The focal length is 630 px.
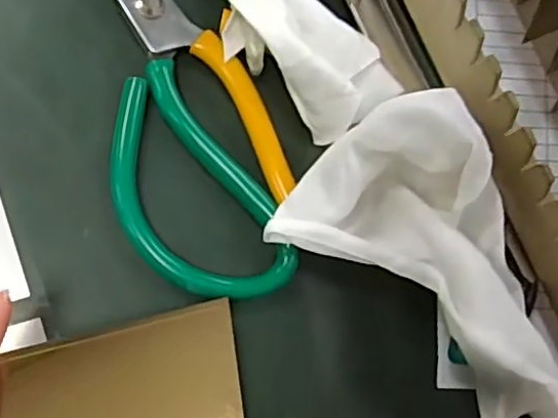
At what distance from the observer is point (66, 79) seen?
0.787 ft

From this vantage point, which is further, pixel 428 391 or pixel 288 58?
pixel 428 391

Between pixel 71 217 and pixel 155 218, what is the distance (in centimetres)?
3.3

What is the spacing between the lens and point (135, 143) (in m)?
0.242

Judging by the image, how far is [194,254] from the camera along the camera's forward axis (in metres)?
0.243

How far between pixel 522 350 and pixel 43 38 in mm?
208

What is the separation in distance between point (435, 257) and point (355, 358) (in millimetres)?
52

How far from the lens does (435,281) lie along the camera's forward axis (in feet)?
0.788

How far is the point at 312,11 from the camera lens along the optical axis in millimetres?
247

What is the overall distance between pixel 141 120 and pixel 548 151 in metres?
0.174

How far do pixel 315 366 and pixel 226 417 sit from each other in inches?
1.69

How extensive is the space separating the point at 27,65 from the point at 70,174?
4.4 cm

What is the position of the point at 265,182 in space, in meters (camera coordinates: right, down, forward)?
(-0.006, -0.010, 0.253)

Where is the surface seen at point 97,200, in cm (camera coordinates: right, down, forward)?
(-7.1, -0.3, 24.0)

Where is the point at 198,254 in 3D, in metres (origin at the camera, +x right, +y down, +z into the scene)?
(-0.032, 0.018, 0.244)

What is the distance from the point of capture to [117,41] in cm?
24.7

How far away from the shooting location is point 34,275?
0.751 feet

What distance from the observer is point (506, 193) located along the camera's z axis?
248 mm

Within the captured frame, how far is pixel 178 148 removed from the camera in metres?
0.254
